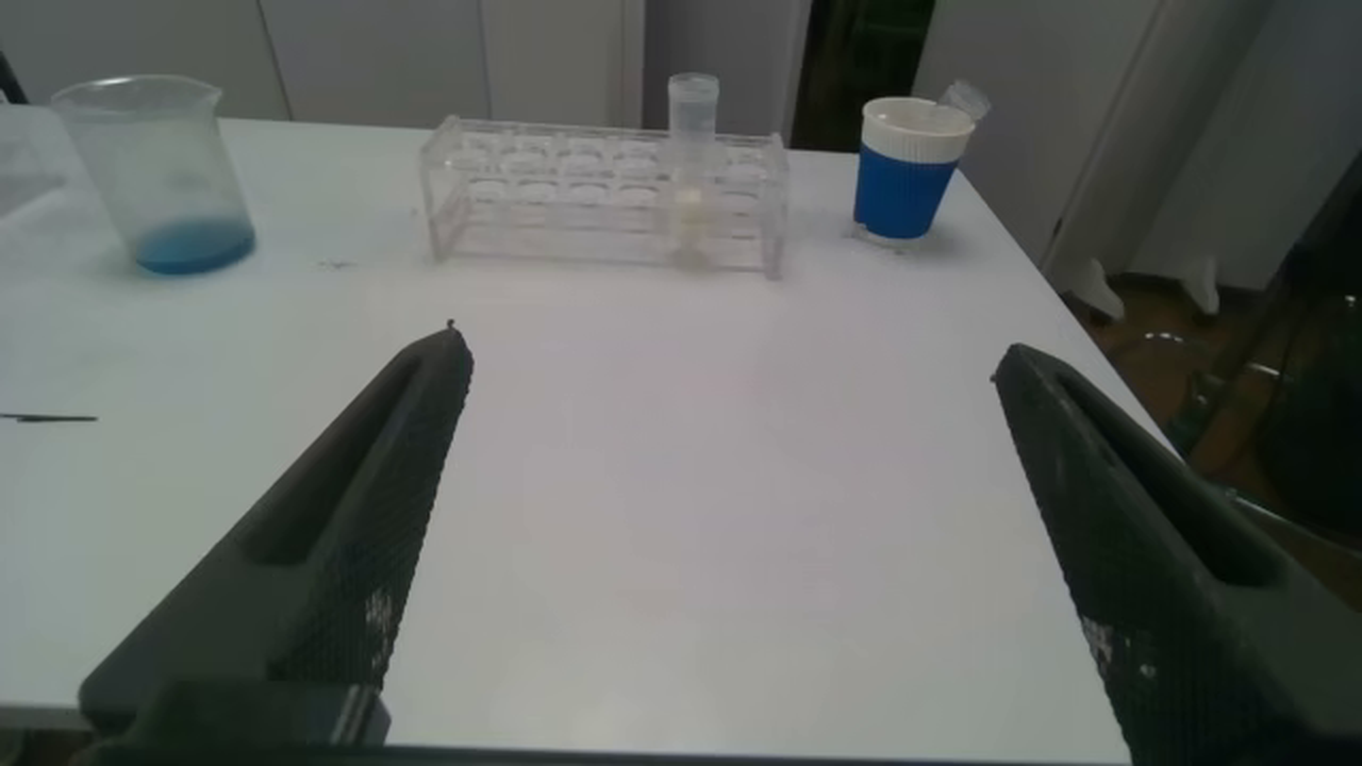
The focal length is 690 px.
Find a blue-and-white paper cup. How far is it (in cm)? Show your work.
Position in the image: (916, 128)
Edges: (908, 239), (920, 99)
Apparent size = sqrt((920 - 908)^2 + (239 - 99)^2) = 141 px
Physical size ≈ 10.2 cm
Depth = focal length * physical size / apparent size = 690 * 10.2 / 141 = 49.9 cm
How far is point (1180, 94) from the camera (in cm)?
147.6
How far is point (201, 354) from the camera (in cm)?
38.6
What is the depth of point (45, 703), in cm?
23.9
